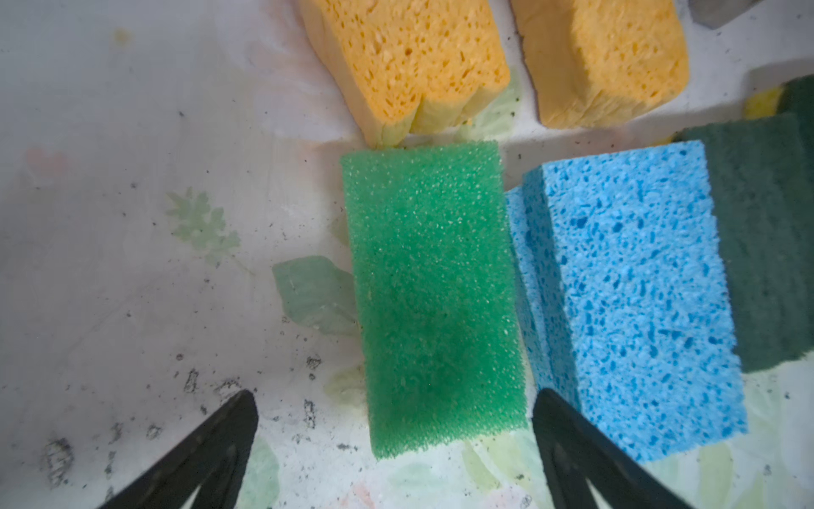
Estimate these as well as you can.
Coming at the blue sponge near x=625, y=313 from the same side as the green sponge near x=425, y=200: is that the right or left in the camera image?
left
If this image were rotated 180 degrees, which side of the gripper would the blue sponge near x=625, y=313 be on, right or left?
left
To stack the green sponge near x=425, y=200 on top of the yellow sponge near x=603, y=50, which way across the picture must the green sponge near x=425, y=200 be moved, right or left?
right
